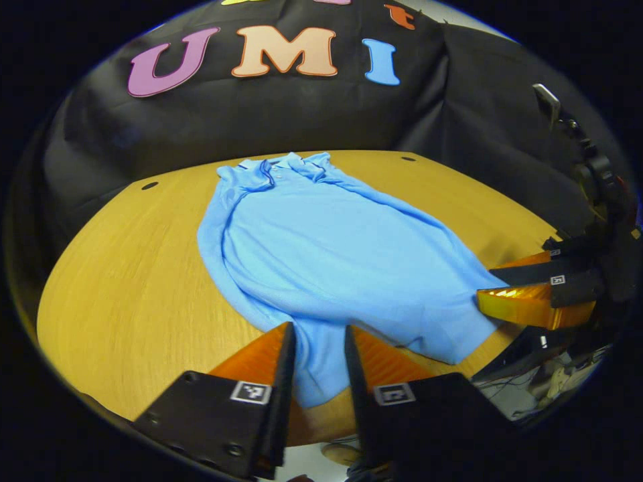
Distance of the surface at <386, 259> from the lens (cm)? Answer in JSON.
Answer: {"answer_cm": 20.7}
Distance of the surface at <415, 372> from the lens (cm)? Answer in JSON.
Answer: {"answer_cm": 7.6}
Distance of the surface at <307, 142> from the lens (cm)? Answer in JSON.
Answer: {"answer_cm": 64.0}
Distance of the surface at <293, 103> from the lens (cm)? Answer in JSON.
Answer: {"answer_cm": 52.8}
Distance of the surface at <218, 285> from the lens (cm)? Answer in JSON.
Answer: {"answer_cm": 17.1}
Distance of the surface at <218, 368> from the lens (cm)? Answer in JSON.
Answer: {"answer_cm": 7.7}
